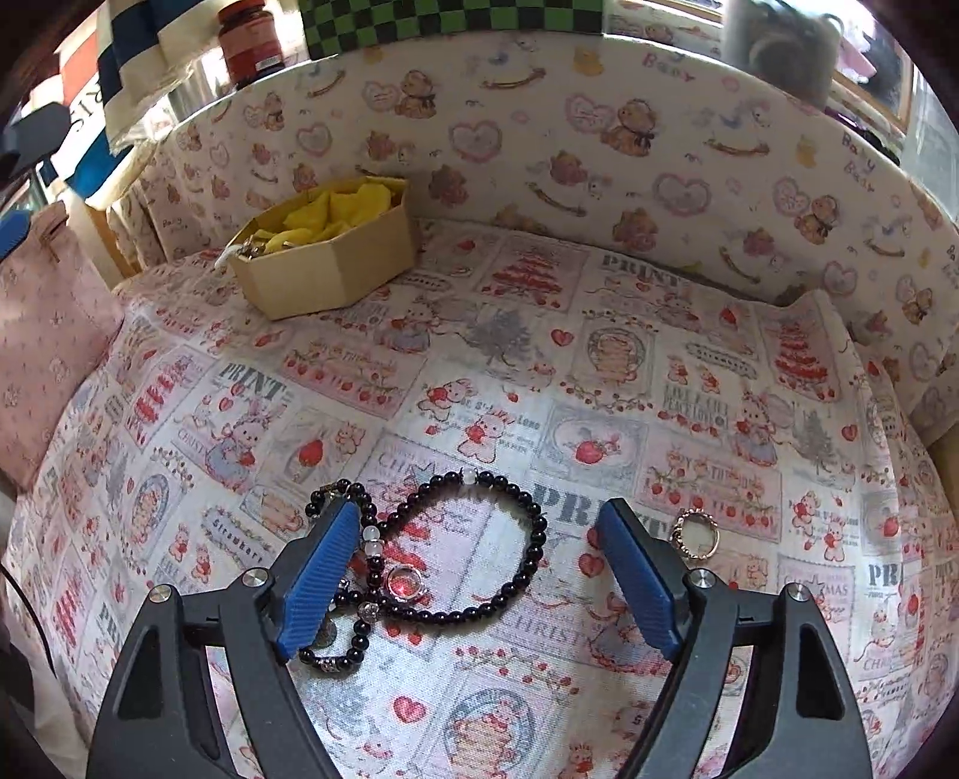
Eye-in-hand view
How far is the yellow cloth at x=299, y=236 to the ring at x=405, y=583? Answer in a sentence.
From the yellow cloth at x=299, y=236 to the ring at x=405, y=583 it is 7.5 inches.
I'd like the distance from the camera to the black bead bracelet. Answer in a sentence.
From where the picture was taken, the black bead bracelet is about 4.1 inches away.
